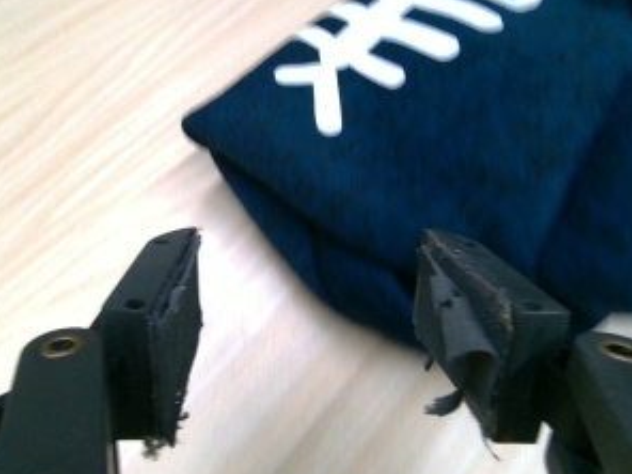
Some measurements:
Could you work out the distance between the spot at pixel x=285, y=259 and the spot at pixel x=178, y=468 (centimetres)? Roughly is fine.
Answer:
8 centimetres
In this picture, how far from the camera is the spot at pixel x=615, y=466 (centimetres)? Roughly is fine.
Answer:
6 centimetres
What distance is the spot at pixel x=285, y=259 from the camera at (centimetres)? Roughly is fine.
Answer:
19 centimetres
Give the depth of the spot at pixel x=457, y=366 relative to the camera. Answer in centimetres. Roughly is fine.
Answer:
8 centimetres
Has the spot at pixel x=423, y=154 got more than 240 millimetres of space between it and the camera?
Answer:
no
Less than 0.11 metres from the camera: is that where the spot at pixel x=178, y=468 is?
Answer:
no
